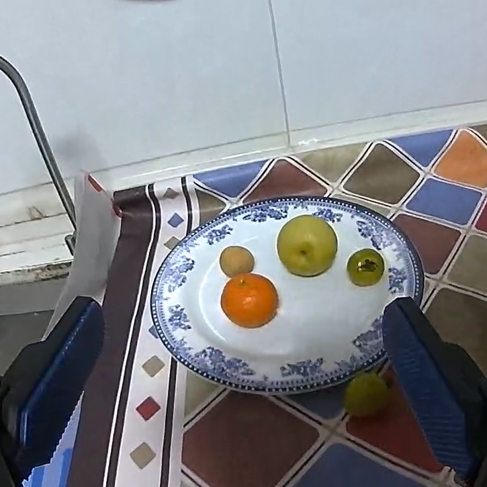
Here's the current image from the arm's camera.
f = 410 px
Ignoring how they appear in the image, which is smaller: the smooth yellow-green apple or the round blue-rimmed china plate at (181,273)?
the smooth yellow-green apple
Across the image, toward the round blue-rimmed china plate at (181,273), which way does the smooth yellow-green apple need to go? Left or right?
left
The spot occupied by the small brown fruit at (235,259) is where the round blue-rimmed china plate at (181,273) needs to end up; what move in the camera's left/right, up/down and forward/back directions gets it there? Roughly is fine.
right by 47mm, then up by 14mm, then back by 10mm
